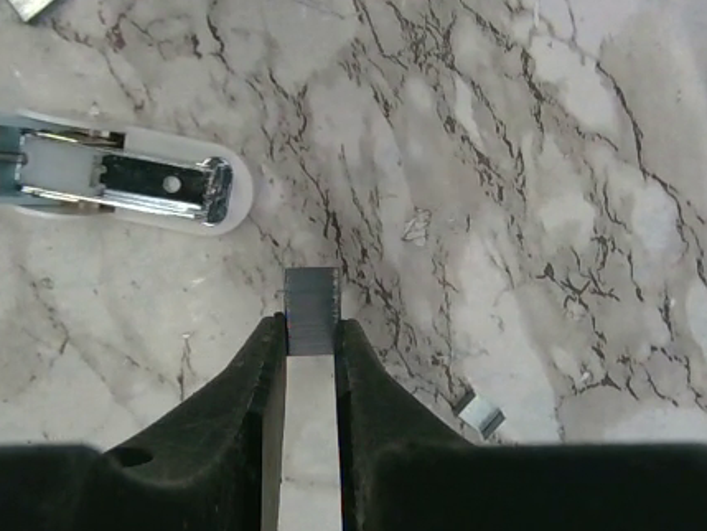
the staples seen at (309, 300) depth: 14.4 centimetres
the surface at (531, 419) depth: 21.2 centimetres
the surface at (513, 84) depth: 18.8 centimetres
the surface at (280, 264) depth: 19.9 centimetres
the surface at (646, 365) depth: 20.8 centimetres
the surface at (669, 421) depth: 21.3 centimetres
